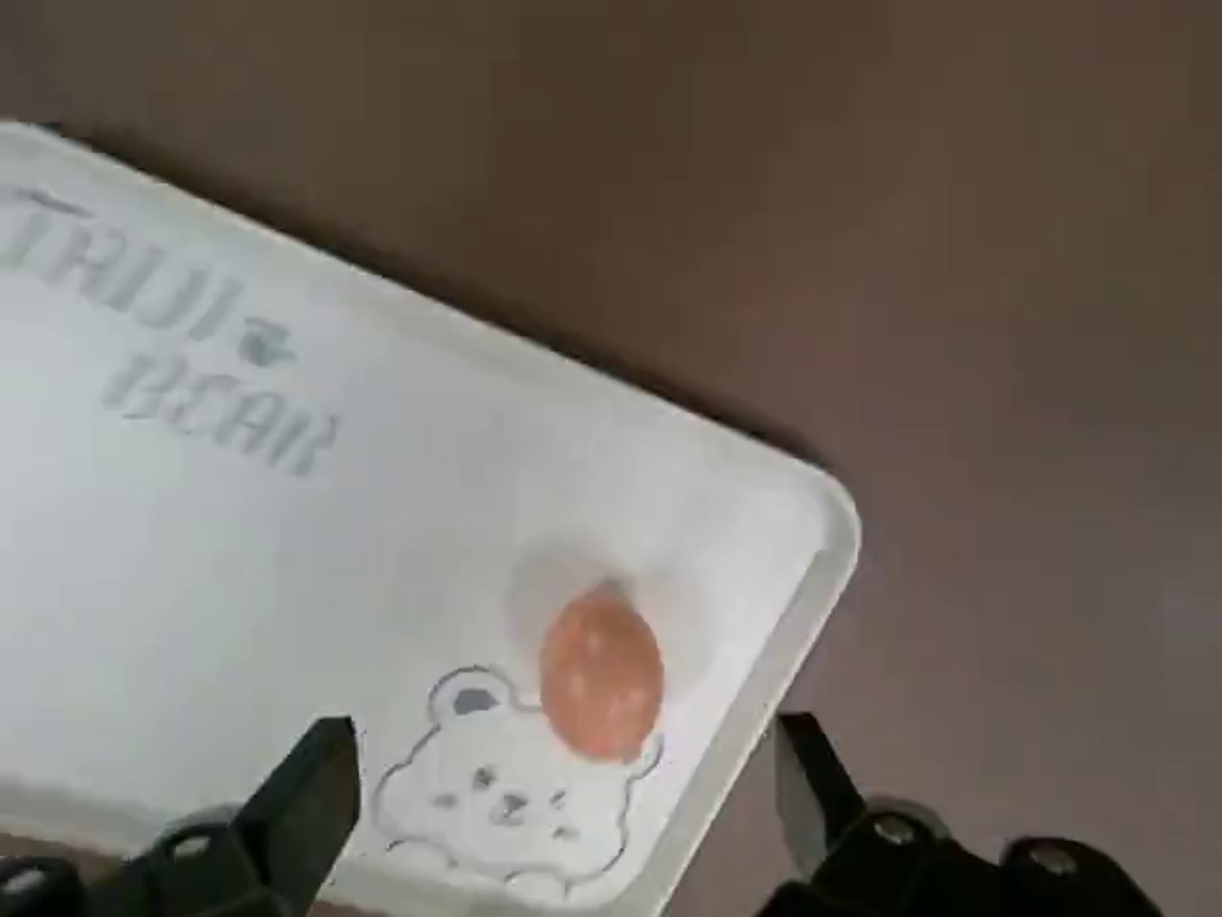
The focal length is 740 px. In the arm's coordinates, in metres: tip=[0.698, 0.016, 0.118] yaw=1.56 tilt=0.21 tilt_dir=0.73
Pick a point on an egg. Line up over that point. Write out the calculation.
Egg: pixel (600, 660)
Going straight down, the gripper lands at: (545, 538)
Gap right in the image ~ 0.015 m
Gap up in the image ~ -0.032 m
Image right, in the arm's axes = (cos(yaw), sin(yaw)) = (cos(1.56), sin(1.56)) = (0.011, 1.000)
Image up, in the arm's axes = (-sin(yaw), cos(yaw)) = (-1.000, 0.011)
Move = gap right * image right + gap up * image up = 0.015 * (0.011, 1.000) + (-0.032) * (-1.000, 0.011) = (0.032, 0.015) m
Target = tip + move = (0.698, 0.016) + (0.032, 0.015) = (0.730, 0.031) m
Length of the move = sqrt(0.032**2 + 0.015**2) = 0.035 m
Lined up before the move (within 0.02 m)? 0.035 >= 0.02, so no
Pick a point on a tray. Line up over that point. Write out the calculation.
Tray: pixel (298, 491)
Going straight down, the gripper lands at: (545, 538)
Gap right in the image ~ -0.079 m
Gap up in the image ~ 0.022 m
Image right, in the arm's axes = (cos(yaw), sin(yaw)) = (cos(1.56), sin(1.56)) = (0.011, 1.000)
Image up, in the arm's axes = (-sin(yaw), cos(yaw)) = (-1.000, 0.011)
Move = gap right * image right + gap up * image up = -0.079 * (0.011, 1.000) + 0.022 * (-1.000, 0.011) = (-0.023, -0.079) m
Target = tip + move = (0.698, 0.016) + (-0.023, -0.079) = (0.675, -0.063) m
Length of the move = sqrt((-0.023)**2 + (-0.079)**2) = 0.082 m
Lined up before the move (within 0.02 m)? 0.082 >= 0.02, so no
